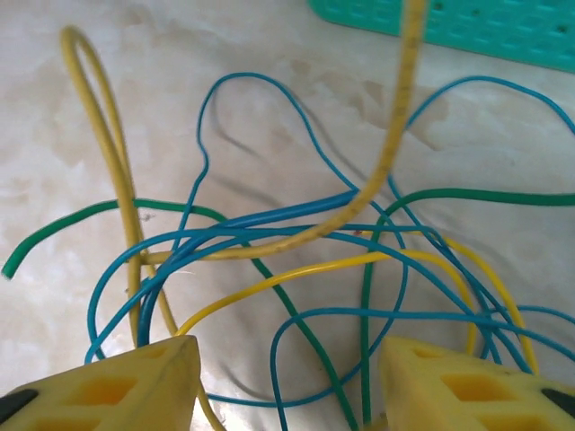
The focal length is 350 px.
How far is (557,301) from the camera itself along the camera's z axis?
13.6cm

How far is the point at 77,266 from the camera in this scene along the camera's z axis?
0.16 m

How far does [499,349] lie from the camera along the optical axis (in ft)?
0.44

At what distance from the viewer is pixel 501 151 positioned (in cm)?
15.0

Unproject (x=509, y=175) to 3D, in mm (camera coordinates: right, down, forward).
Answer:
(94, -19, 148)

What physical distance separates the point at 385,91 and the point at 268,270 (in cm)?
9.7

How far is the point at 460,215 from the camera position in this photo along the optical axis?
147 mm

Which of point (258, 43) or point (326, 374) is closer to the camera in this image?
point (326, 374)

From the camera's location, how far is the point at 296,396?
13.9 centimetres

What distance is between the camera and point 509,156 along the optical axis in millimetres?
150

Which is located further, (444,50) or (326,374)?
(444,50)

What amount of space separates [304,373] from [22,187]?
6.33 inches

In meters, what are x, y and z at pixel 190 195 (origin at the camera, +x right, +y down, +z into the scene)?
(-0.044, -0.011, 0.161)

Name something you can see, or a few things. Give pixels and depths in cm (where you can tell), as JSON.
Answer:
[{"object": "cables", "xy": [296, 242]}, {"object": "worktop", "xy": [54, 108], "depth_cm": 17.9}]

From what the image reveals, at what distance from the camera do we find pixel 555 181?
0.14m

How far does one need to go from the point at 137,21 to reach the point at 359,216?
15.5cm

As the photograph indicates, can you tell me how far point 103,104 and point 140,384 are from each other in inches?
6.12

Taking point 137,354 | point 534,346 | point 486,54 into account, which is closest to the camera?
point 137,354
